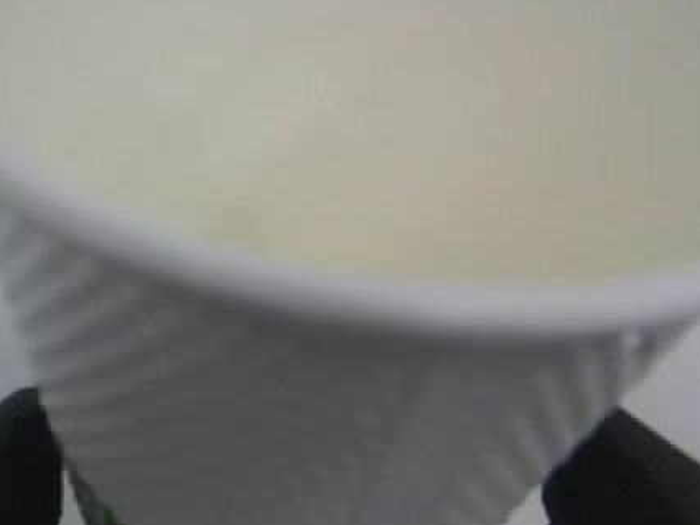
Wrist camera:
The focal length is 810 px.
the point at column 639, row 387 depth from viewpoint: 8.0in
the point at column 0, row 321 or the point at column 681, row 374 in front: the point at column 0, row 321
the point at column 677, row 379–the point at column 0, row 321 distance: 6.4in
